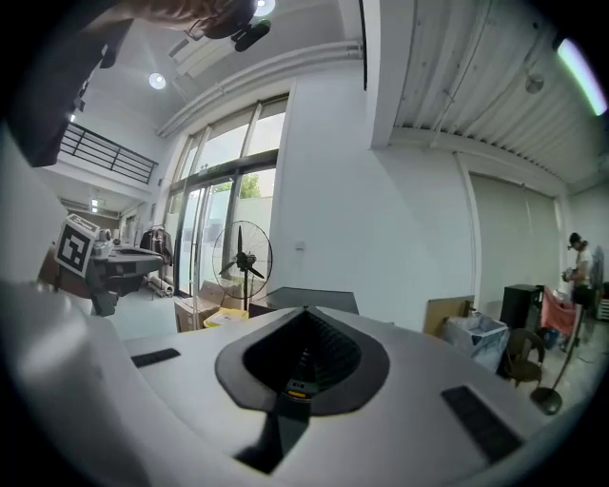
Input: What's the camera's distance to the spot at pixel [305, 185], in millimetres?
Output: 1638 mm
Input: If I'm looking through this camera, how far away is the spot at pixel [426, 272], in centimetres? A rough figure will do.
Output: 119 cm
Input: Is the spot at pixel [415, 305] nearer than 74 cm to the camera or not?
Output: no
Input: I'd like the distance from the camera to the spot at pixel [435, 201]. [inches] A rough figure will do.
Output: 48 in
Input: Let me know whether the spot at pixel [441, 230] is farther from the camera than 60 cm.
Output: yes
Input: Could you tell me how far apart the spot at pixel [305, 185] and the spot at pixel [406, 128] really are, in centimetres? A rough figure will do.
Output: 145 cm
